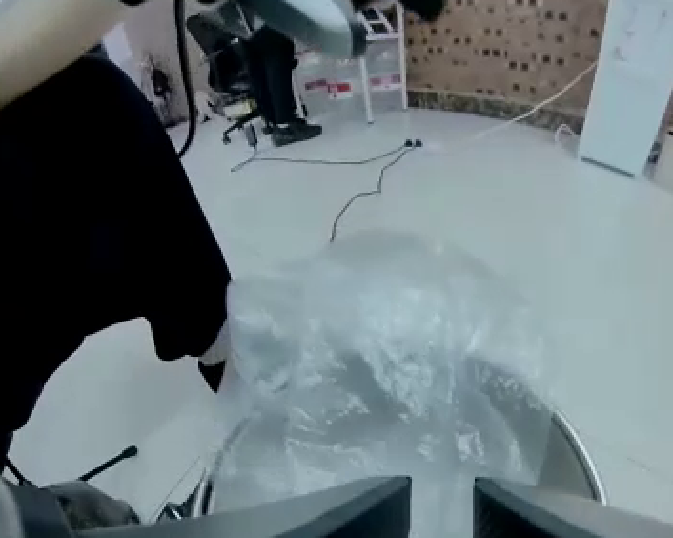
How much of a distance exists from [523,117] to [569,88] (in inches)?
11.81

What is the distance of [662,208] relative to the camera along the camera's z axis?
0.627 m

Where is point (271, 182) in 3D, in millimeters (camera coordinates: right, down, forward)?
(-292, -381, 1354)

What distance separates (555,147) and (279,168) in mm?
1312

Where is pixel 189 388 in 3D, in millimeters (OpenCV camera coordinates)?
(-337, 239, 616)

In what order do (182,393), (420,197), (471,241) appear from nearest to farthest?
(182,393)
(471,241)
(420,197)

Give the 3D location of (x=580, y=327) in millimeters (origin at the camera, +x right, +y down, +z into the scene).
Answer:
(478, 97, 426)

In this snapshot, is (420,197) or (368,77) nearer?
(420,197)

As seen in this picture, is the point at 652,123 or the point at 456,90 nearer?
the point at 652,123

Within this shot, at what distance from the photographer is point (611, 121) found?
794mm

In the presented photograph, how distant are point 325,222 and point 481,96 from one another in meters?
1.410

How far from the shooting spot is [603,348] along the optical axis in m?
0.375

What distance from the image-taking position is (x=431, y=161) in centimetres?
114.4

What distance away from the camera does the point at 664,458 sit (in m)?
0.187

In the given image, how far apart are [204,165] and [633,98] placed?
7.631ft

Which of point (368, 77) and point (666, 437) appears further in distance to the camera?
point (368, 77)

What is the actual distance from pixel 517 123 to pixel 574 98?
1.162 feet

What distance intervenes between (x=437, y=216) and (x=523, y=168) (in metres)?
0.499

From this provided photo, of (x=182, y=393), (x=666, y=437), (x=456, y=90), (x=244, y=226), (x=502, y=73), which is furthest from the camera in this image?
(x=456, y=90)

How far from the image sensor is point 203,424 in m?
0.538

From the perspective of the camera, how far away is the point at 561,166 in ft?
3.096

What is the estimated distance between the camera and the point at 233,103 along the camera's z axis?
3065 millimetres

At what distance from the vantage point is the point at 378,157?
1283mm
